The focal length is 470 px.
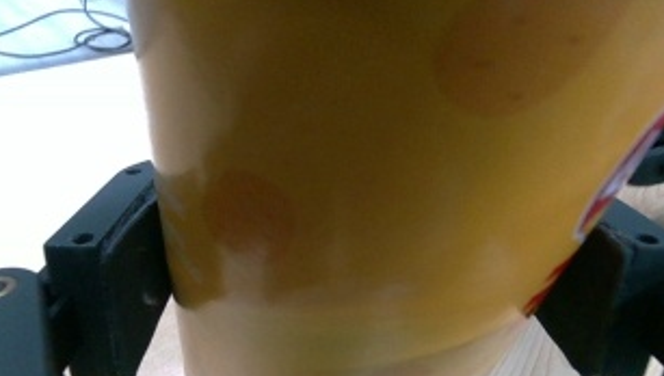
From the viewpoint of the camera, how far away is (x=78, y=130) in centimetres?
38.4

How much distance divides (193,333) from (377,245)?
0.148ft

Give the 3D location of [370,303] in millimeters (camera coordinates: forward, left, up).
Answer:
(64, -5, -16)

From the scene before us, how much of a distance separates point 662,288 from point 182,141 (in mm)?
78

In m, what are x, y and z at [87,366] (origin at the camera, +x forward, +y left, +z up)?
(0.076, 0.041, -0.030)

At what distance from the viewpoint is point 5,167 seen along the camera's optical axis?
33.1 centimetres

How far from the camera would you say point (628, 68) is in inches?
1.88

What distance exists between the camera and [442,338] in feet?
0.236

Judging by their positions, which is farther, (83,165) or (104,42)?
(104,42)

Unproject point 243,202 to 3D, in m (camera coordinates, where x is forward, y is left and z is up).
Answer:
(0.058, 0.011, -0.002)

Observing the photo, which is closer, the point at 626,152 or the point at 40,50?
the point at 626,152

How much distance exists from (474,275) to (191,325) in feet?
0.167

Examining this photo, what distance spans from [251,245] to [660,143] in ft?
1.345

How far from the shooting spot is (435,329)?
2.75 inches

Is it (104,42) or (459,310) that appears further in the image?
(104,42)

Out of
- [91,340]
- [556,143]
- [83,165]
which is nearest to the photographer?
[556,143]

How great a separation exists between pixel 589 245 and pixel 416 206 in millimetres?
47

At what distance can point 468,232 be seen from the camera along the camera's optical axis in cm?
5.7

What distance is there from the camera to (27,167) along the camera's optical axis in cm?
33.5

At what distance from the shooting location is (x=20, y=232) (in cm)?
28.8

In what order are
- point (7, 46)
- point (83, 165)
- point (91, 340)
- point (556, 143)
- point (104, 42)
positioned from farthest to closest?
point (104, 42) → point (7, 46) → point (83, 165) → point (91, 340) → point (556, 143)

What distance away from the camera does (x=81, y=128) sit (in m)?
0.386
